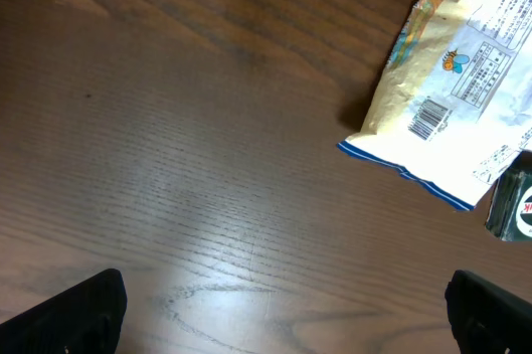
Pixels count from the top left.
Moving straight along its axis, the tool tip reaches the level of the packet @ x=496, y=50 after 0.15 m.
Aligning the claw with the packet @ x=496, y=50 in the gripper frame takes 0.14 m right and 0.05 m up.
